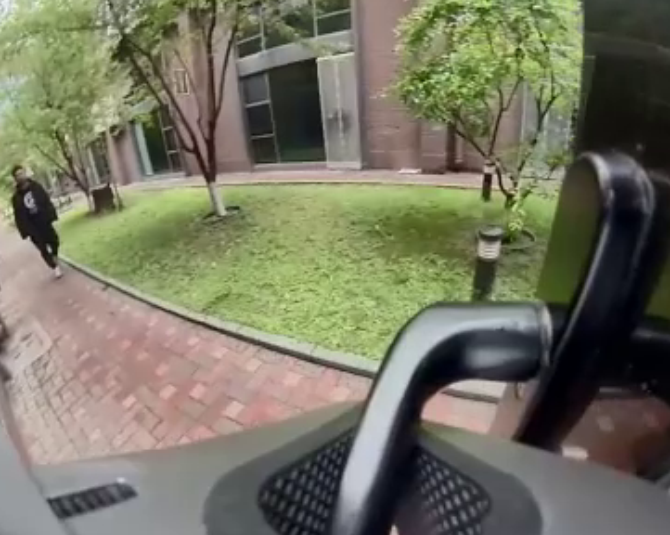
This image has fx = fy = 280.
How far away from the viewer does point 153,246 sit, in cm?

347.6 centimetres

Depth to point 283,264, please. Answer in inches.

99.7 inches

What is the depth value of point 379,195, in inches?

155.4 inches

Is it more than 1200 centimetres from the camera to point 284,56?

no

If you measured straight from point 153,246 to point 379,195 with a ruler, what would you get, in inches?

125.4 inches

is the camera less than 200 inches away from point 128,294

yes

